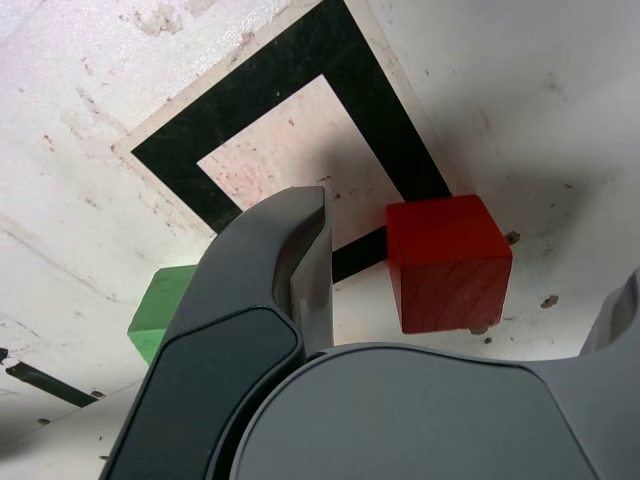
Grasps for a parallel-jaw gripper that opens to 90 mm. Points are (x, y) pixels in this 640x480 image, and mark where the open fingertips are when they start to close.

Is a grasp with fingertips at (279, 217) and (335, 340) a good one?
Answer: No

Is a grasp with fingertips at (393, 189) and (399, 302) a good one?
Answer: Yes

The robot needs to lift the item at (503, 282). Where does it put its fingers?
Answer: [[341, 270], [531, 243]]

